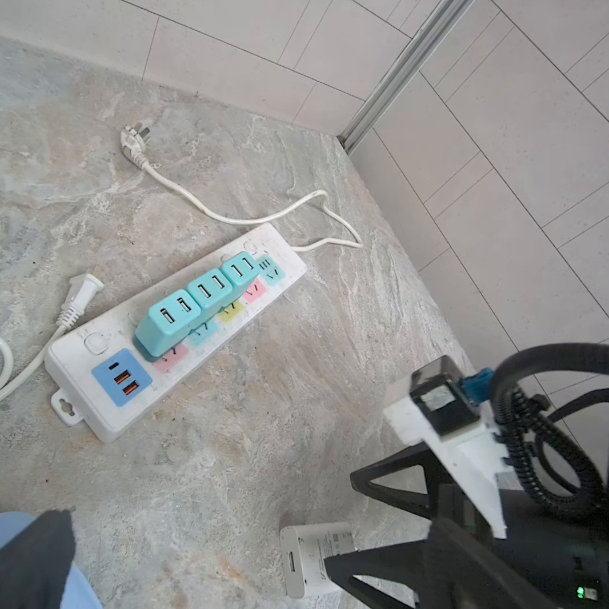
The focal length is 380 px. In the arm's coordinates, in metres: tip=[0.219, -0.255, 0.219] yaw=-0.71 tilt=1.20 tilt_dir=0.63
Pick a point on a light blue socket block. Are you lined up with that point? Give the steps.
Light blue socket block: pixel (171, 318)
Spot straight below the gripper: (84, 587)
Offset right in the image ~ 0.010 m
Offset up in the image ~ 0.148 m
Image right, in the arm's axes = (cos(yaw), sin(yaw)) = (cos(-0.71), sin(-0.71)) = (0.758, -0.652)
Image up, in the arm's axes = (-sin(yaw), cos(yaw)) = (0.652, 0.758)
Move = offset right * image right + offset up * image up = 0.010 * (0.758, -0.652) + 0.148 * (0.652, 0.758) = (0.104, 0.106) m
New position = tip + move = (0.219, -0.255) + (0.104, 0.106) = (0.323, -0.149) m
Distance to move = sqrt(0.104**2 + 0.106**2) = 0.148 m
Lined up (within 0.02 m)? 0.148 >= 0.02, so no
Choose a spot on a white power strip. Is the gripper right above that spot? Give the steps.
White power strip: pixel (103, 337)
Spot straight below the gripper: (84, 587)
Offset right in the image ~ -0.029 m, after correcting for the viewing angle (in raw pixels, the point is right of the landing spot)
Offset up in the image ~ 0.145 m
Image right, in the arm's axes = (cos(yaw), sin(yaw)) = (cos(-0.71), sin(-0.71)) = (0.758, -0.652)
Image up, in the arm's axes = (-sin(yaw), cos(yaw)) = (0.652, 0.758)
Move = offset right * image right + offset up * image up = -0.029 * (0.758, -0.652) + 0.145 * (0.652, 0.758) = (0.073, 0.129) m
New position = tip + move = (0.219, -0.255) + (0.073, 0.129) = (0.292, -0.126) m
Distance to move = sqrt(0.073**2 + 0.129**2) = 0.148 m
Lined up (within 0.02 m)? 0.148 >= 0.02, so no
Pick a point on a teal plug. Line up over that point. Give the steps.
Teal plug: pixel (240, 270)
Spot straight below the gripper: (84, 587)
Offset right in the image ~ 0.063 m
Offset up in the image ~ 0.215 m
Image right, in the arm's axes = (cos(yaw), sin(yaw)) = (cos(-0.71), sin(-0.71)) = (0.758, -0.652)
Image up, in the arm's axes = (-sin(yaw), cos(yaw)) = (0.652, 0.758)
Move = offset right * image right + offset up * image up = 0.063 * (0.758, -0.652) + 0.215 * (0.652, 0.758) = (0.188, 0.122) m
New position = tip + move = (0.219, -0.255) + (0.188, 0.122) = (0.407, -0.133) m
Distance to move = sqrt(0.188**2 + 0.122**2) = 0.224 m
Lined up before moving (within 0.02 m)? 0.224 >= 0.02, so no
